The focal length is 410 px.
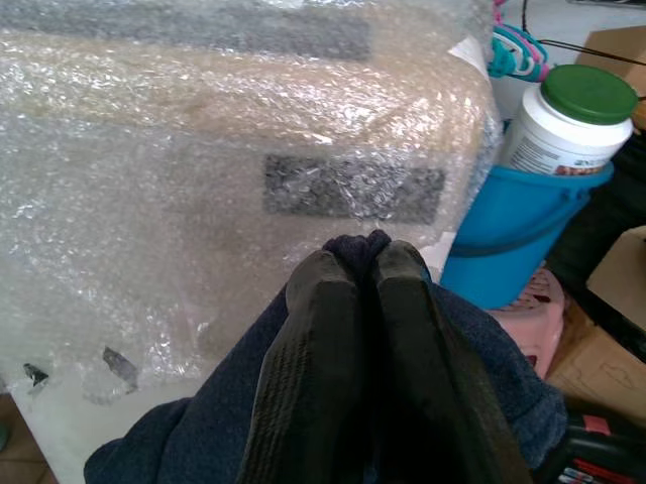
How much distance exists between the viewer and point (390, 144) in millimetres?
306

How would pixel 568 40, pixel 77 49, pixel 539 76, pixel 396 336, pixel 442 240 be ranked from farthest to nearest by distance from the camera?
pixel 568 40, pixel 539 76, pixel 442 240, pixel 77 49, pixel 396 336

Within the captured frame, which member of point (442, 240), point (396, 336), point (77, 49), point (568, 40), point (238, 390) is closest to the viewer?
point (396, 336)

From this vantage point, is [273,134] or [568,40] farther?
[568,40]

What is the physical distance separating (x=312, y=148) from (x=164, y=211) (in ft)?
0.416

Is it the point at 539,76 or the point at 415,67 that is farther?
the point at 539,76

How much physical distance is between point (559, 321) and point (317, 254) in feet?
2.507

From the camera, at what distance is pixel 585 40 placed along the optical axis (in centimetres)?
78.0

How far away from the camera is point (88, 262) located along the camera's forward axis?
0.341 m

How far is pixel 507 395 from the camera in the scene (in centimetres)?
9.3

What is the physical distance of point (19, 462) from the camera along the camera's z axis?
0.858m

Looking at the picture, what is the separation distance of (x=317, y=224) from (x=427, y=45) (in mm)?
162

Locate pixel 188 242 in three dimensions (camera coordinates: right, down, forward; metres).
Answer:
(-0.110, 0.005, 0.333)

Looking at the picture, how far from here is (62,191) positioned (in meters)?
0.315

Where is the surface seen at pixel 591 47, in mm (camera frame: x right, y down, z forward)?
(508, -357, 771)

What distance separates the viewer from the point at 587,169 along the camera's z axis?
1.769ft

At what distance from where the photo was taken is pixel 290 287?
92 millimetres

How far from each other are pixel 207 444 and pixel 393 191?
24.6 cm

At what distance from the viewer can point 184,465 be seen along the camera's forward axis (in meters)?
0.117

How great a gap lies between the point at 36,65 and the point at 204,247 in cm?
17.1

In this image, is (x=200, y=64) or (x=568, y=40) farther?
(x=568, y=40)

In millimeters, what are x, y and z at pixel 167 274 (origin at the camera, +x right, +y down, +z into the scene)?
(-133, 33, 345)

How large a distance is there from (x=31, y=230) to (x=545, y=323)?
28.94 inches
